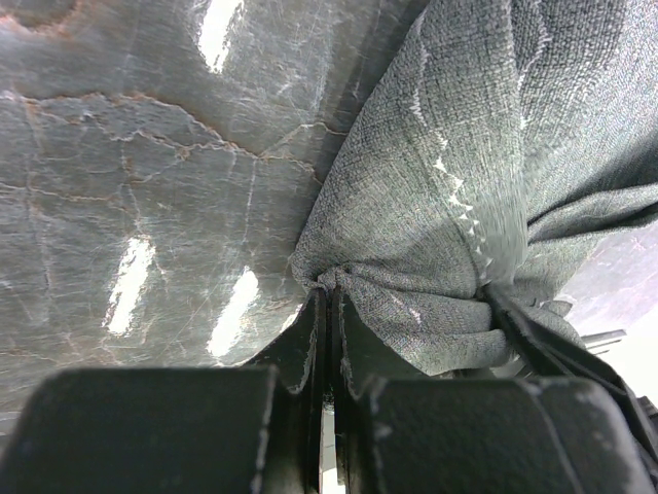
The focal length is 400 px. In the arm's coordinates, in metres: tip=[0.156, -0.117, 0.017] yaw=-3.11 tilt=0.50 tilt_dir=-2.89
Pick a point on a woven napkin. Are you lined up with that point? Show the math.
Woven napkin: at (432, 227)
Where the gripper would land: (313, 273)
Offset right in the image ≈ 0.045 m
Offset up in the image ≈ 0.015 m
Image right, in the arm's axes = (cos(yaw), sin(yaw)) = (cos(-3.11), sin(-3.11)) = (-1.000, -0.032)
Image up, in the arm's axes = (-sin(yaw), cos(yaw)) = (0.032, -1.000)
Move = offset right * image right + offset up * image up = 0.045 * (-1.000, -0.032) + 0.015 * (0.032, -1.000) = (-0.045, -0.016) m
Target = tip + move = (0.156, -0.117) + (-0.045, -0.016) = (0.111, -0.133) m
Distance to move = sqrt((-0.045)^2 + (-0.016)^2) = 0.048 m
Lined up (within 0.02 m)? 0.048 >= 0.02, so no
